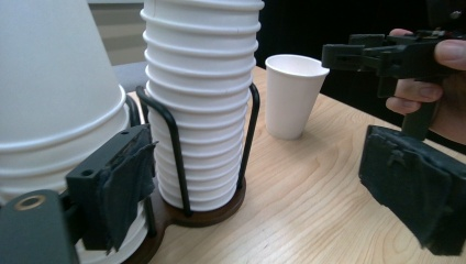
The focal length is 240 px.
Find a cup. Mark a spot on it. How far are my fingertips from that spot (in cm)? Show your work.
Where the fingertips would meet: at (253, 147), depth ≈ 11.4 cm
Cup: at (295, 66), depth ≈ 37.1 cm
Forward = object depth − fingertip depth = 37.1 − 11.4 = 25.7 cm
Right of the fingertips ≈ 8.7 cm
Down from the fingertips ≈ -11.0 cm
Total distance = √(forward² + right² + down²) = √(25.7² + 8.7² + (-11.0)²) = 29.3 cm
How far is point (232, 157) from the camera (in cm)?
22.0
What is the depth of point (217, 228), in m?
0.24
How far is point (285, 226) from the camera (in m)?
0.24
